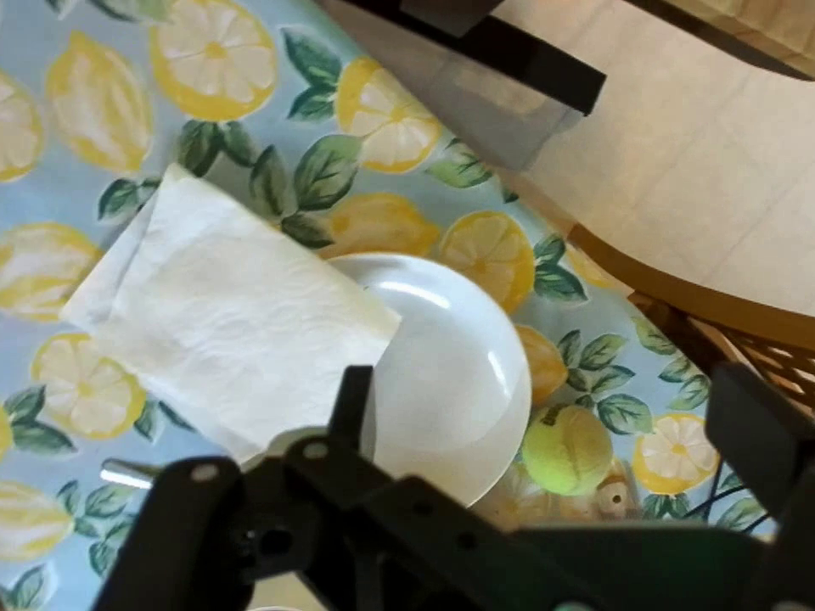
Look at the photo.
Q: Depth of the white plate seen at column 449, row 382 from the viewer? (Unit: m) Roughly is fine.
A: Approximately 0.46 meters.
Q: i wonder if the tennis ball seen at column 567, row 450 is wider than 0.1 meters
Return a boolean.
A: false
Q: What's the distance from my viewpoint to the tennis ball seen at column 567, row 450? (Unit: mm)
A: I'd say 446 millimeters.
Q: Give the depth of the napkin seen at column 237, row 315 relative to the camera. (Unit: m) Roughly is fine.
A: About 0.40 meters.
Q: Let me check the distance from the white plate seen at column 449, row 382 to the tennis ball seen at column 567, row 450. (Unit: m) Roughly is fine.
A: Close to 0.10 meters.
